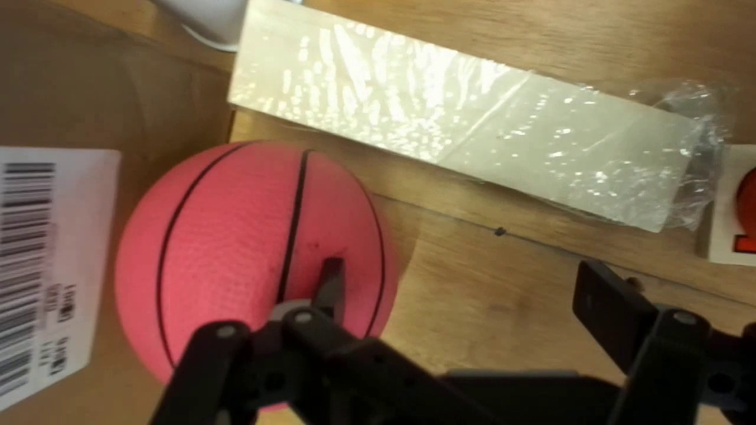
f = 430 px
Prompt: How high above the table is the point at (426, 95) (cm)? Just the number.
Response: 2.9

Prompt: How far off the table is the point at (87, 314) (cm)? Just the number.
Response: 8.7

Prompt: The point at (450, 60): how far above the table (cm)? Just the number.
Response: 2.9

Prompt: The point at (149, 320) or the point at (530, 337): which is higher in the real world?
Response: point at (149, 320)

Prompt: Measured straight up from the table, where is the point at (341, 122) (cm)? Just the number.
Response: 3.4

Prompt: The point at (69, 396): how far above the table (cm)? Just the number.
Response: 8.9

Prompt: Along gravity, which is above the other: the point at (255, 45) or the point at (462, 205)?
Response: point at (255, 45)

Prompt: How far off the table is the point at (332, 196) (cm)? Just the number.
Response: 7.2

